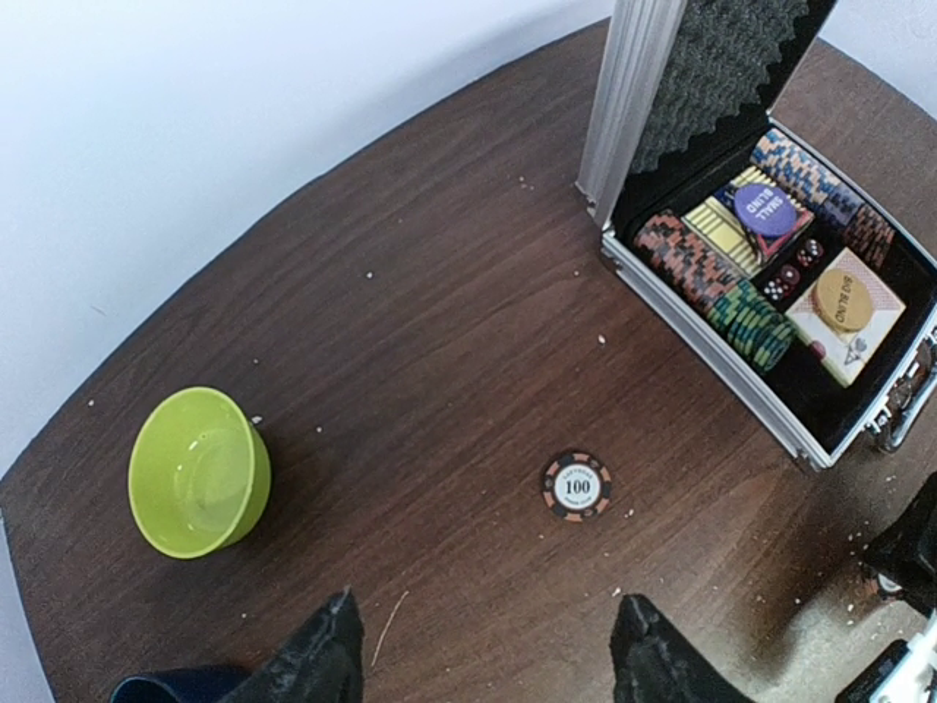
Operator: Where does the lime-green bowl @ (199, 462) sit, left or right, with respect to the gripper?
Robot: left
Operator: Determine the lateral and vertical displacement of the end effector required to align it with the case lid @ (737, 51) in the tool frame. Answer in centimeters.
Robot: 15.3cm to the right, then 16.6cm up
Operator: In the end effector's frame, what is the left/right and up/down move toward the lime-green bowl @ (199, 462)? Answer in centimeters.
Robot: 20.9cm to the left, then 10.8cm down
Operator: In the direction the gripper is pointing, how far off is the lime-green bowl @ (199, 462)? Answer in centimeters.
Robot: 19.4cm
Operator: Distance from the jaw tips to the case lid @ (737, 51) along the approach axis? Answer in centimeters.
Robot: 23.0cm
